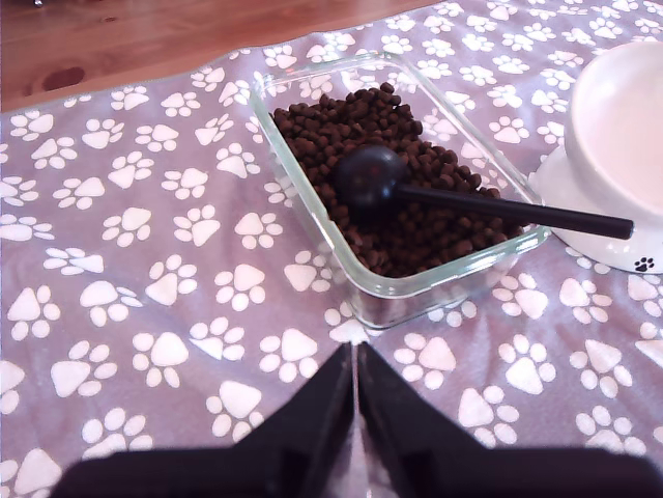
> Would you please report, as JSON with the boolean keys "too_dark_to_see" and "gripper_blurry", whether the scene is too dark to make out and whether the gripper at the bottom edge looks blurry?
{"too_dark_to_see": false, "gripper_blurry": true}
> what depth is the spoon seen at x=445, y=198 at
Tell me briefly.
Measured from the camera, the spoon seen at x=445, y=198 is 25.5 centimetres away.
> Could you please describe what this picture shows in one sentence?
A glass container of brown kibble with a black spoon resting in it sits on a paw-print cloth beside a white bowl, with a dark gripper at the bottom edge.
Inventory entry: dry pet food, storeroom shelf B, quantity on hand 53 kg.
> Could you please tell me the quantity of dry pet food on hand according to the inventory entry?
53 kg
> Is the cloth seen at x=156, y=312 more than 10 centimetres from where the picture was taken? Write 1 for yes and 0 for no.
1
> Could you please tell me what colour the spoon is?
Black
